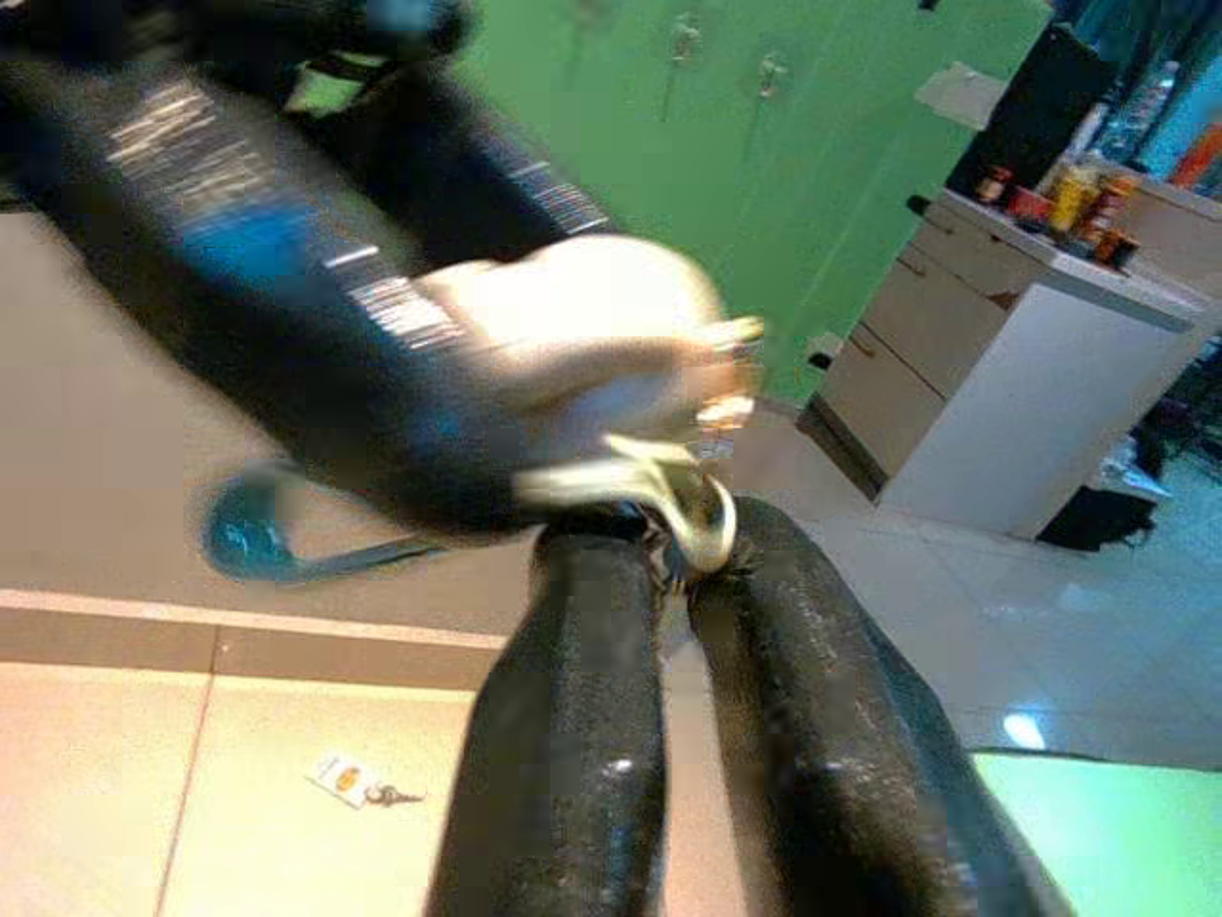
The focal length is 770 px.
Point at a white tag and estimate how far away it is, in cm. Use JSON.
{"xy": [340, 774], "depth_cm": 90.8}
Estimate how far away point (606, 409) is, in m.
0.08
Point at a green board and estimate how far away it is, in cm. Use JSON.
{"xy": [783, 190], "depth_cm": 76.8}
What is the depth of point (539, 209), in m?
0.11
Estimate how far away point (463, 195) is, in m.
0.12
